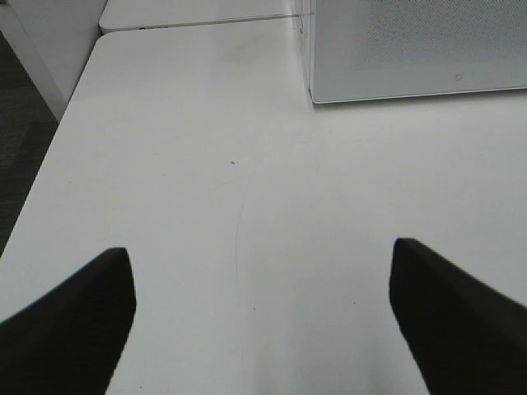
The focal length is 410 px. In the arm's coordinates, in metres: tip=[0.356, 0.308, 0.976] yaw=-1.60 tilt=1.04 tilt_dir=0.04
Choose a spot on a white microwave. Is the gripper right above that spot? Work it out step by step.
White microwave: at (370, 48)
Where the gripper would land: below the image
Error right in the image ≈ 0.109 m
Error up in the image ≈ 0.355 m
Image right, in the arm's axes = (cos(yaw), sin(yaw)) = (cos(-1.60), sin(-1.60)) = (-0.029, -1.000)
Image up, in the arm's axes = (-sin(yaw), cos(yaw)) = (1.000, -0.029)
Move = error right × image right + error up × image up = 0.109 × (-0.029, -1.000) + 0.355 × (1.000, -0.029) = (0.352, -0.119) m
Target = tip + move = (0.356, 0.308) + (0.352, -0.119) = (0.708, 0.189) m
Length of the move = √(0.352² + (-0.119)²) = 0.372 m
Lined up (within 0.02 m)? 0.372 ≥ 0.02, so no
